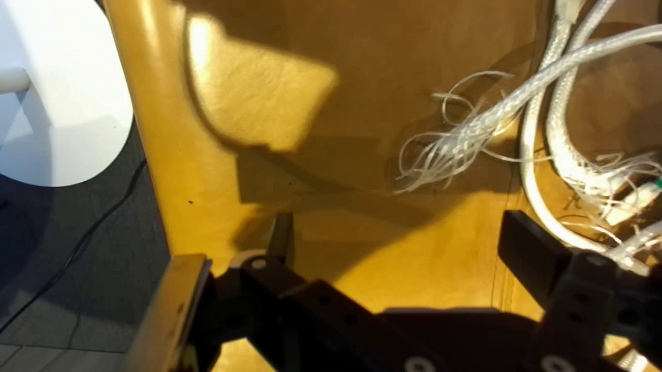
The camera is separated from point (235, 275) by 116 mm.
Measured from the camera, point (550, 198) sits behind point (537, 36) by 30 mm.
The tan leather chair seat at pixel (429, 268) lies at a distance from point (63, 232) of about 1232 mm.
